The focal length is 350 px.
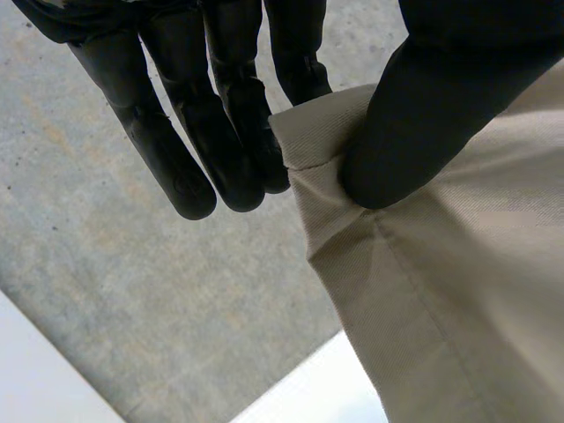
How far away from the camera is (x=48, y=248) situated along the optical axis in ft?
1.976

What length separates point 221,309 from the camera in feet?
2.142

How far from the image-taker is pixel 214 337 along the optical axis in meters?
0.655

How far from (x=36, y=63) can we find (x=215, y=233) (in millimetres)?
421

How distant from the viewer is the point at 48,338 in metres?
0.609

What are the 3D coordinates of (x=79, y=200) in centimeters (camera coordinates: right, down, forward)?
(-35.8, -2.5, 60.5)

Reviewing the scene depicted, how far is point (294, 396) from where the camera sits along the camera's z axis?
0.617m

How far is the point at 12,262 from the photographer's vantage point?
0.595 meters

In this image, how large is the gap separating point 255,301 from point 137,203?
283 millimetres

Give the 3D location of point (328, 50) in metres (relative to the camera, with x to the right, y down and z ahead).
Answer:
(0.084, -0.302, 0.634)

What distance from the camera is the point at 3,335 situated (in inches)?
22.52

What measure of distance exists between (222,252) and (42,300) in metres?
0.324

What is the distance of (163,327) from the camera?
2.094 feet

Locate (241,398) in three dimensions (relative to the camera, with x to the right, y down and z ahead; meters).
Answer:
(-0.080, 0.359, 0.669)

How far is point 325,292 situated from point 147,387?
0.379 meters

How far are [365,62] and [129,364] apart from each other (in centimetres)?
71.4

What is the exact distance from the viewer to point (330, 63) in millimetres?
637

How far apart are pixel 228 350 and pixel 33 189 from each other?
0.453 metres
